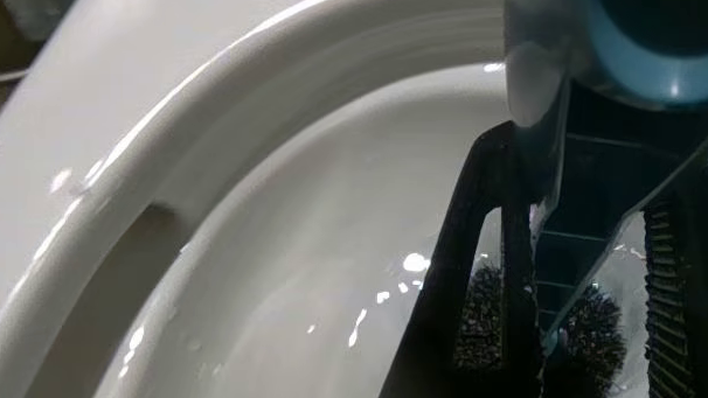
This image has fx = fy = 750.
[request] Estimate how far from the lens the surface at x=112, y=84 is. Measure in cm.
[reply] 27.4
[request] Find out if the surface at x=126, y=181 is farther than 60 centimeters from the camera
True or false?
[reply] false
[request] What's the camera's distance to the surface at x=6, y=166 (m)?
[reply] 0.267
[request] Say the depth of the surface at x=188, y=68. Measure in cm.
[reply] 27.3
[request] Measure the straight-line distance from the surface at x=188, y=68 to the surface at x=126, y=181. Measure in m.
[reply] 0.043
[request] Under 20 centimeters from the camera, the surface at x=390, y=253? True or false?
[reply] false
